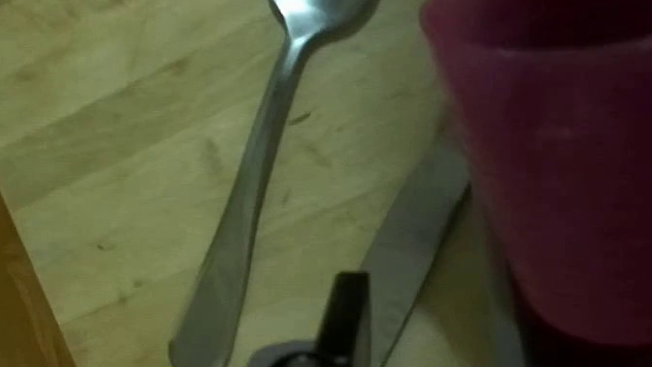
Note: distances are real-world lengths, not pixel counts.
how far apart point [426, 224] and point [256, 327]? 73 mm
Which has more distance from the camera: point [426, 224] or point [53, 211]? point [53, 211]
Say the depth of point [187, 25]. 259 mm
